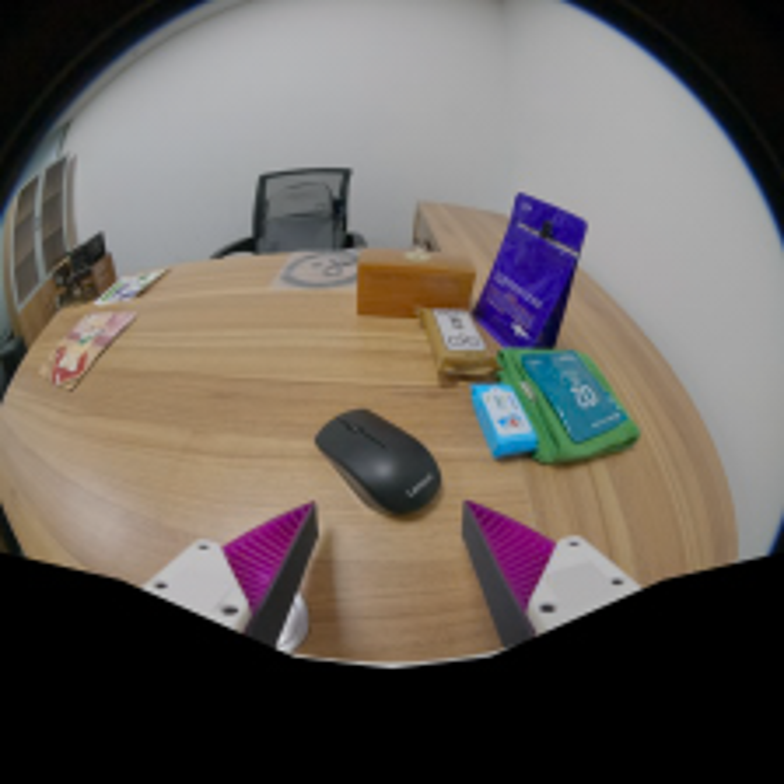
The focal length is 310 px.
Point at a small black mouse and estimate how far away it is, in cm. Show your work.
Pixel: (386, 467)
Endpoints: (355, 486), (407, 434)
Size in the image = √((407 - 355)² + (486 - 434)²) = 74 px
True size ≈ 5.6 cm
Distance from the camera = focal length × true size / size in the image = 310 × 5.6 / 74 = 23.5 cm
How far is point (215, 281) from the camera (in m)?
0.48
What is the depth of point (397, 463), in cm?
21.7
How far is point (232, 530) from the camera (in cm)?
19.4
